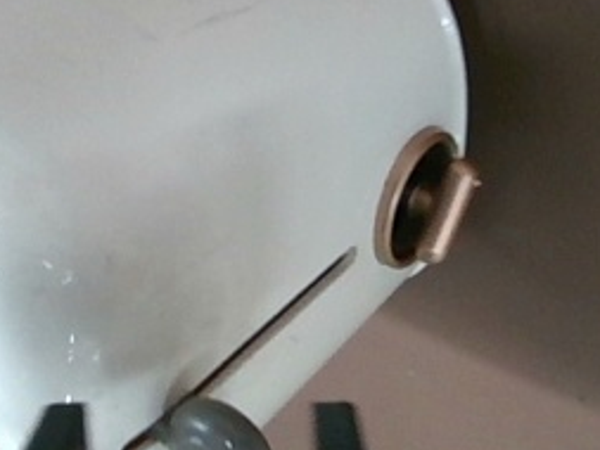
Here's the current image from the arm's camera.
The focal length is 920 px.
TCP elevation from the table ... 5.7 inches
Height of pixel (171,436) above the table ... 5.4 inches
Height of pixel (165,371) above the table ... 5.2 inches
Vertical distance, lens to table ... 8.6 inches
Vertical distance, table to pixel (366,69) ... 2.1 inches
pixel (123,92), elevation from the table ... 4.4 inches
